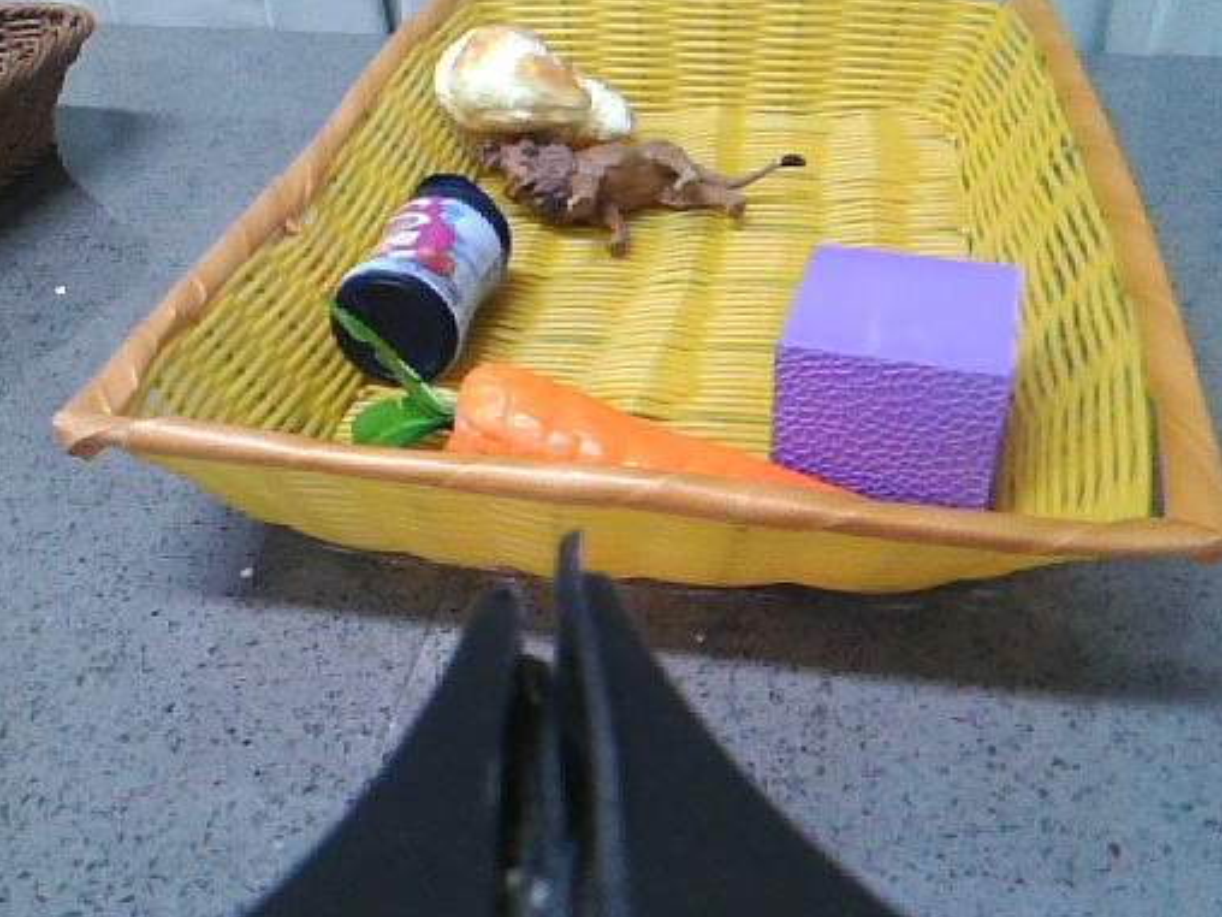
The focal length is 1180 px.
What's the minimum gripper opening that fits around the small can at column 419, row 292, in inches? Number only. 1.8
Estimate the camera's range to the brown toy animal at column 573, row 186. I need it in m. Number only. 0.494
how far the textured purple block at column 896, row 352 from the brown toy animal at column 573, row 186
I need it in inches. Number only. 8.2
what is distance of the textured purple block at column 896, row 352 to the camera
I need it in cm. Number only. 31.4
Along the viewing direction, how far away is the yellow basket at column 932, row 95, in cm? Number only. 57.6
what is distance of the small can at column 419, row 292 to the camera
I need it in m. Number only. 0.398
